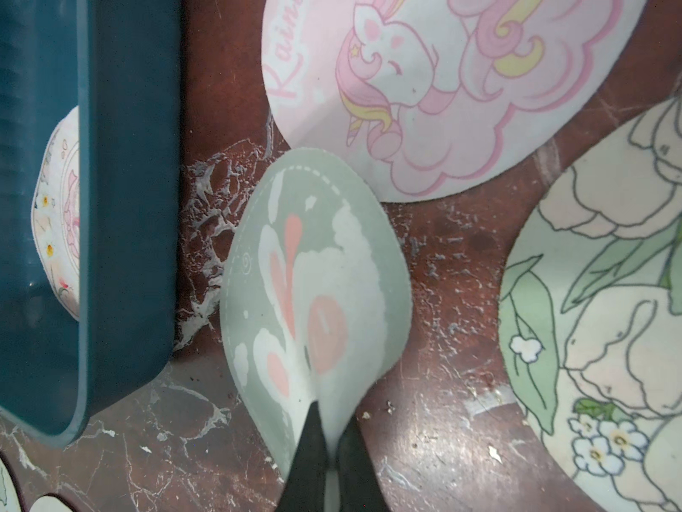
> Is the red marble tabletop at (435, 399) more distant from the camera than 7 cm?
yes
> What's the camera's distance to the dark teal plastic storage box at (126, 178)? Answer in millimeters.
157 mm
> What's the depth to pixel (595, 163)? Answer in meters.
0.12 m
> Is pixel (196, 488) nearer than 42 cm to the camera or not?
yes
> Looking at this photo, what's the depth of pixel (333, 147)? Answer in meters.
0.16 m
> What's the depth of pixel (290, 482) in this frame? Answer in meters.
0.06 m
